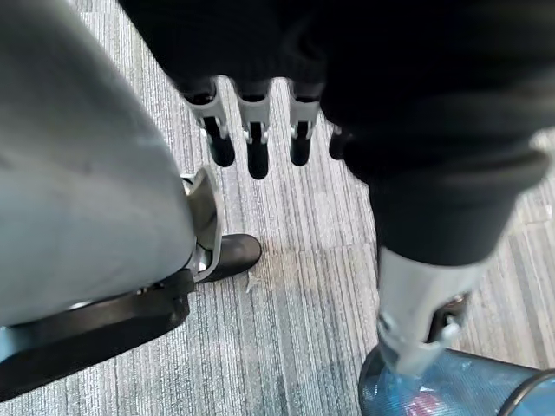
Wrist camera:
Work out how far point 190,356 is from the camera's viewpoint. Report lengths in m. 0.388 m.
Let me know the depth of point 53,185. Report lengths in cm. 6.4 cm.
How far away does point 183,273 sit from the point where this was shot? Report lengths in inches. 4.8 in.
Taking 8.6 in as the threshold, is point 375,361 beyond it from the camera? Yes.
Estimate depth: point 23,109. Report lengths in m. 0.056 m.
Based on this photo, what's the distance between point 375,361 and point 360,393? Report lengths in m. 0.056 m.
